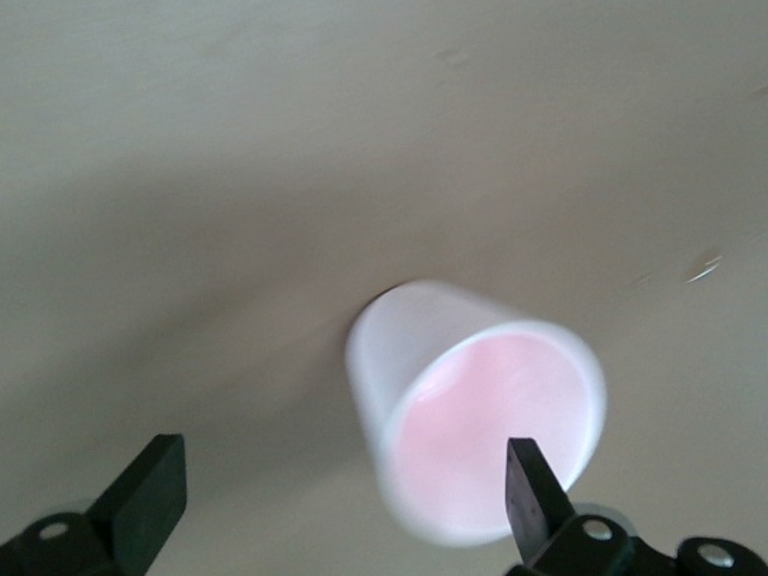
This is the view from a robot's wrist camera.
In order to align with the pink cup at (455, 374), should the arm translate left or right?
Right

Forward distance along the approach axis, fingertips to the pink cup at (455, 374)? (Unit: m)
0.061 meters

